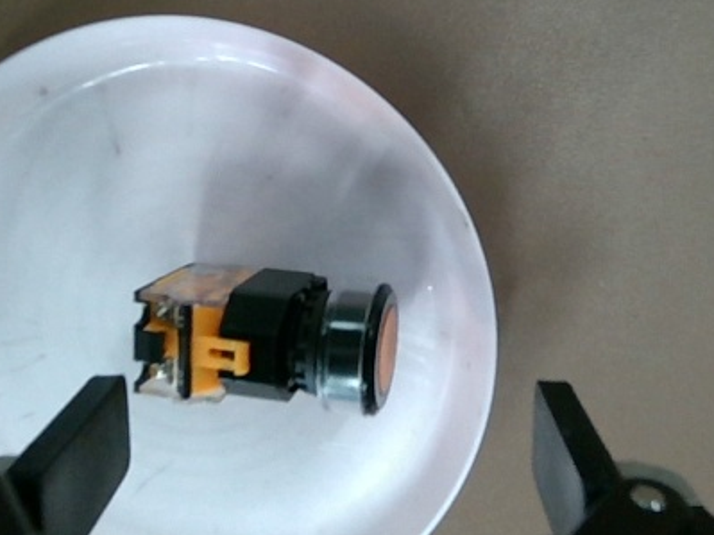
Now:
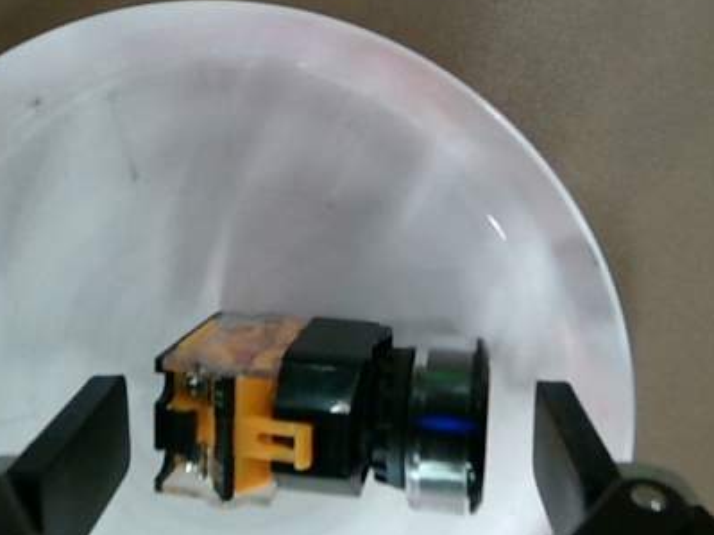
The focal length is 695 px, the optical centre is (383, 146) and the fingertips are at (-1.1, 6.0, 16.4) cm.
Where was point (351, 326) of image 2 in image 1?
[290, 274]
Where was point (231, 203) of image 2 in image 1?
[199, 175]
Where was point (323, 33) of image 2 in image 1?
[269, 45]
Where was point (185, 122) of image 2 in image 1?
[159, 110]
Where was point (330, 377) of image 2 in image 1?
[263, 308]
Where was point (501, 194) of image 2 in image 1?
[409, 177]
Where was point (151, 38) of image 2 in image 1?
[133, 44]
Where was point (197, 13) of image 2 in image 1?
[171, 26]
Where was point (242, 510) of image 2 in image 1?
[198, 406]
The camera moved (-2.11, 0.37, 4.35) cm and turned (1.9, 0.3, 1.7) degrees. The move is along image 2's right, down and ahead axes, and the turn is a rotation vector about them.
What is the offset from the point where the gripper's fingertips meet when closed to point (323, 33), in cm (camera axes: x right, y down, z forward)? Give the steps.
Same point in image 1: (269, 45)
Lens distortion: small
Without the rotation = (269, 45) rotated by (-1.9, -0.3, -1.7) degrees = (263, 72)
Disparity in x = 263 − 323 = -60 px
Pixels from centre = 263 − 383 = -120 px
Depth = (focal length × move right − pixels from centre × move ahead) / disparity = (695 × (-2.11) − (-120) × 4.35) / (-60) = (-1466.45 − (-522)) / (-60) = -944.45 / (-60) = 15.7 cm
Right of the camera = (x − centre x) × depth / focal length = (323 − 383) × 15.7 / 695 = -1.4 cm
Down from the camera = (y − centre y) × depth / focal length = (33 − 146) × 15.7 / 695 = -2.6 cm
From the fingertips = (right, down, depth) − fingertips = (-1.4, -2.6, 15.7) − (-1.1, 6.0, 16.4) = (-0.3, -8.6, -0.7) cm
Would the fingertips close on that exact spot? no
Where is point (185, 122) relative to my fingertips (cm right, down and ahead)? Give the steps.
Same point in image 1: (159, 110)
Lens distortion: small
Without the rotation = (159, 110) rotated by (-1.9, -0.3, -1.7) degrees = (155, 140)
Disparity in x = 155 − 185 = -30 px
Pixels from centre = 155 − 383 = -228 px
Depth = (focal length × move right − pixels from centre × move ahead) / disparity = (695 × (-2.11) − (-228) × 4.35) / (-30) = (-1466.45 − (-991.8)) / (-30) = -474.65 / (-30) = 15.8 cm
Right of the camera = (x − centre x) × depth / focal length = (185 − 383) × 15.8 / 695 = -4.5 cm
Down from the camera = (y − centre y) × depth / focal length = (122 − 146) × 15.8 / 695 = -0.5 cm
From the fingertips = (right, down, depth) − fingertips = (-4.5, -0.5, 15.8) − (-1.1, 6.0, 16.4) = (-3.4, -6.5, -0.6) cm
Would the fingertips close on that exact spot? no
